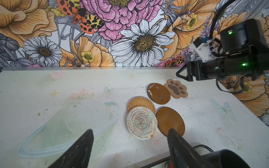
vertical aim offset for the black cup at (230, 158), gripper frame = Down 179 millimeters
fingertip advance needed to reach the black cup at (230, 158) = 65 millimeters
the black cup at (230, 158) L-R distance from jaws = Right 247 millimeters
